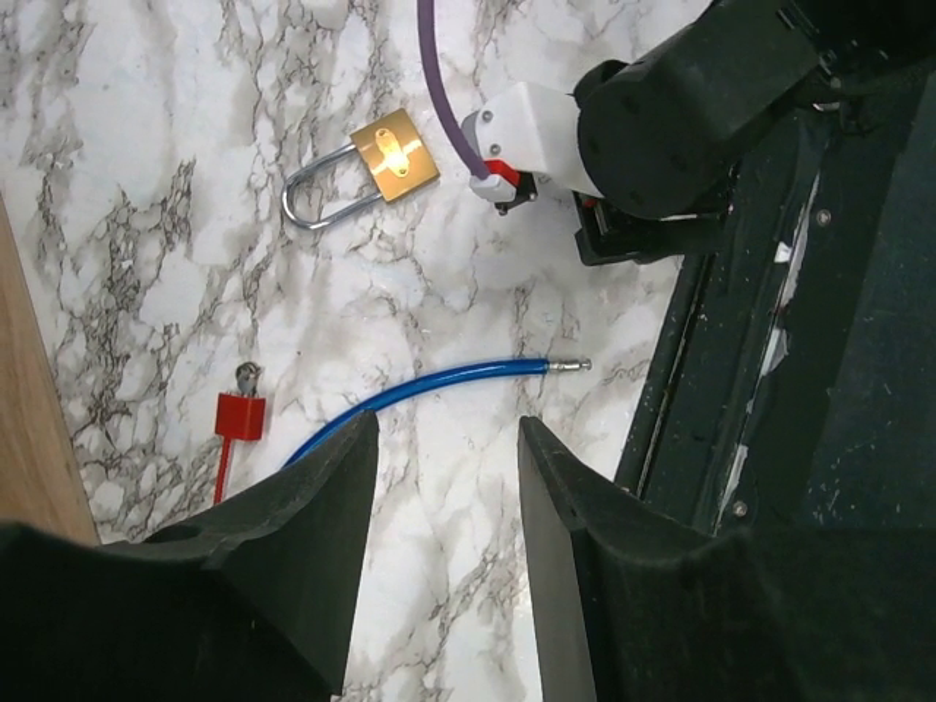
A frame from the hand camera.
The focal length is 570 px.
Query: Before I go further, how long is the padlock? A rough figure will do.
Result: Roughly 11 centimetres at its longest.
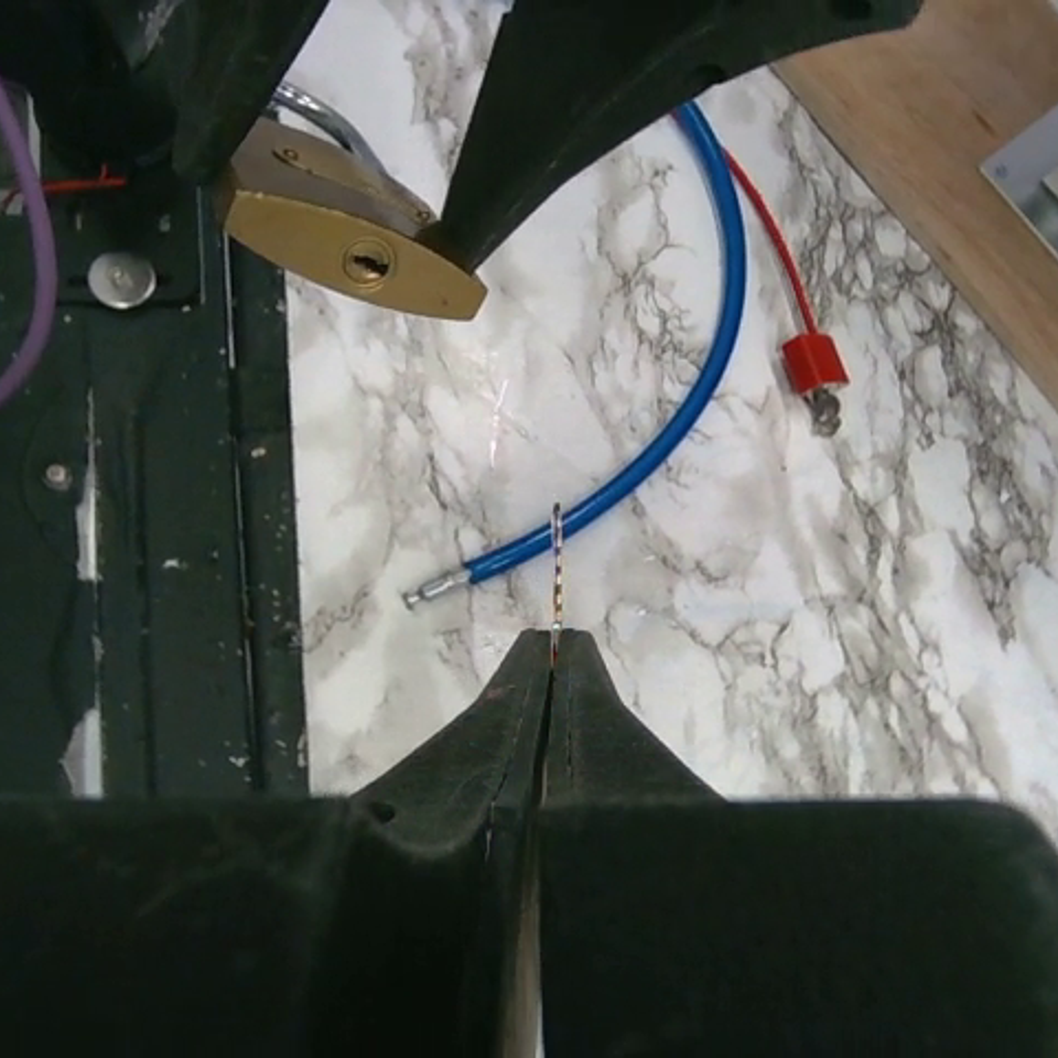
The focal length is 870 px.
Query: Before I go further, how long is the brass padlock? A rough figure will do.
Result: Roughly 6 centimetres at its longest.
